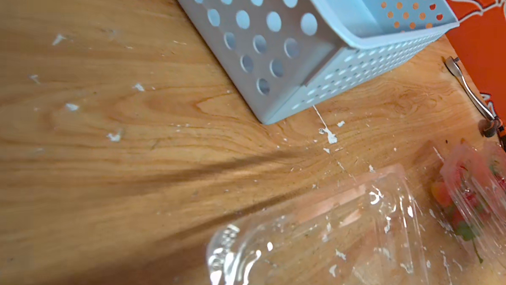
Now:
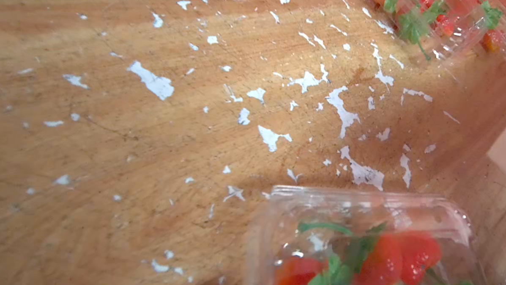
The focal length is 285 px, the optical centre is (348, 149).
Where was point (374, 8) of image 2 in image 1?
[438, 210]
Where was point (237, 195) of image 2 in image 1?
out of view
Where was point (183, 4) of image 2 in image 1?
[334, 271]
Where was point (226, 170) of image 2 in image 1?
out of view
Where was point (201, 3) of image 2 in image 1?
[343, 262]
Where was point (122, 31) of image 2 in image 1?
out of view
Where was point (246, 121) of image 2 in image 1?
out of view
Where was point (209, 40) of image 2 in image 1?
out of view
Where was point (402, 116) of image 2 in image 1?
out of view
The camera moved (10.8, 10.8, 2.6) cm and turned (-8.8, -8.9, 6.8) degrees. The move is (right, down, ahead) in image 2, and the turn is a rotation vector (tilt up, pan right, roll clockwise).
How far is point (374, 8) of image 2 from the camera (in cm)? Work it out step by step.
Same point in image 1: (438, 210)
Lens distortion: small, but non-square pixels can throw off triangulation
Estimated depth ≈ 23.8 cm
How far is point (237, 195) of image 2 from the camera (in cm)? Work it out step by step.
Same point in image 1: out of view, so can't triangulate
Estimated depth ≈ 12.0 cm
